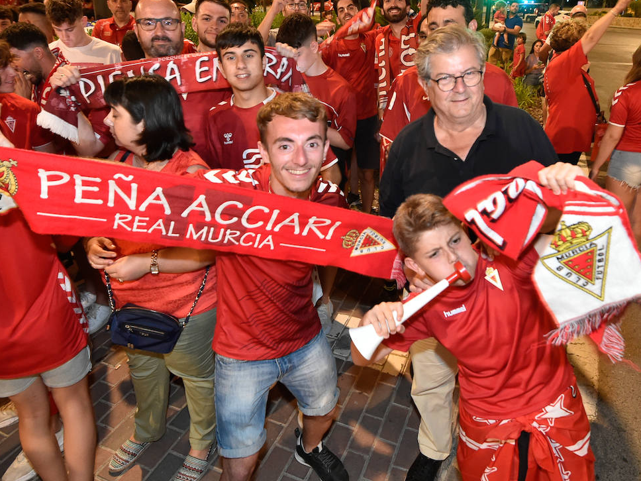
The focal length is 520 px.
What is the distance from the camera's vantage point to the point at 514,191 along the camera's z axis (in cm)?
186

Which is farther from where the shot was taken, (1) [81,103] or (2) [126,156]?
(1) [81,103]

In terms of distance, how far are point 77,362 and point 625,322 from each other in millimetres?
4727

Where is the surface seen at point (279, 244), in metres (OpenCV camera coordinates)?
(-0.20, 0.02, 2.51)

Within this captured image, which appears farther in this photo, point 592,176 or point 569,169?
point 592,176

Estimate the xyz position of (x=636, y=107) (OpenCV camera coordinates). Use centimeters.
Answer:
(310, -131, 533)

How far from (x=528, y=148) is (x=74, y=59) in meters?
4.78

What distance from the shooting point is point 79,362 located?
2845 mm

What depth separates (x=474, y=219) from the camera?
6.17ft

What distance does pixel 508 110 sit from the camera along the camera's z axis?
2905 millimetres

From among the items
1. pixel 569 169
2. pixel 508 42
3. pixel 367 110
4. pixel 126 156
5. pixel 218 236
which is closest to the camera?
pixel 569 169

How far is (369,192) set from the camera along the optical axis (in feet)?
21.3

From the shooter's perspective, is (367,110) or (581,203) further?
(367,110)

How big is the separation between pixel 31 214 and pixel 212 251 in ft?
2.94

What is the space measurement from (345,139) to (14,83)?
2.81 metres

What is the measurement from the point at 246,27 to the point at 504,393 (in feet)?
9.32

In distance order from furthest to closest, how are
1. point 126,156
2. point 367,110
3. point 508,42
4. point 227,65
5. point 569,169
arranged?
point 508,42
point 367,110
point 227,65
point 126,156
point 569,169

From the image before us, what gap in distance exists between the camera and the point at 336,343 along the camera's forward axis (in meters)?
4.68

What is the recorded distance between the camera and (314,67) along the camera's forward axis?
15.7ft

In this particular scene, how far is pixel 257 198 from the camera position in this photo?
2433 millimetres

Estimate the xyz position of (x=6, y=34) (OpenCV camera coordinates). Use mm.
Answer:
(-2714, -1783, 4260)

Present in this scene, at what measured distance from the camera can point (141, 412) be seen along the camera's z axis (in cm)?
351

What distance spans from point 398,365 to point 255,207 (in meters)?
2.52
